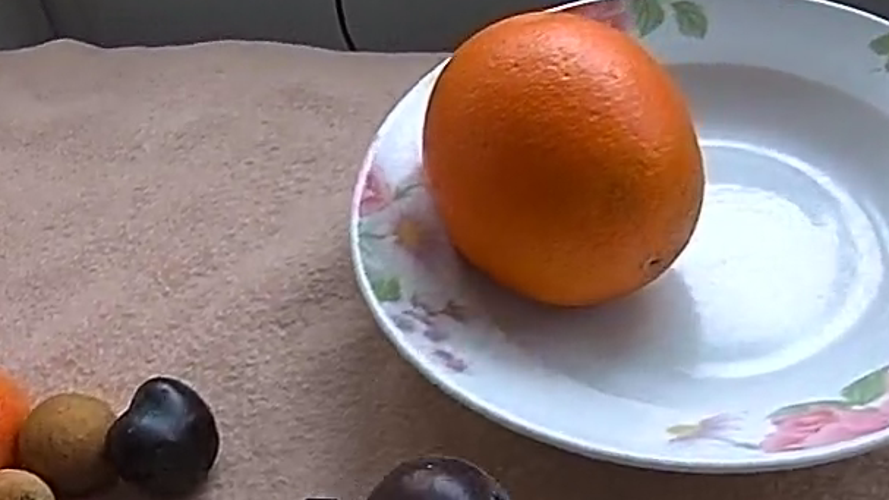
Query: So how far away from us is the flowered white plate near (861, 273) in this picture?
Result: 211 millimeters.
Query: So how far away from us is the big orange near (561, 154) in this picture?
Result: 187 millimeters.
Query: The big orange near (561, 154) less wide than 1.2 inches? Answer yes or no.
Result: No.
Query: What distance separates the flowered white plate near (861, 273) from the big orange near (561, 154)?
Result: 89 millimeters.
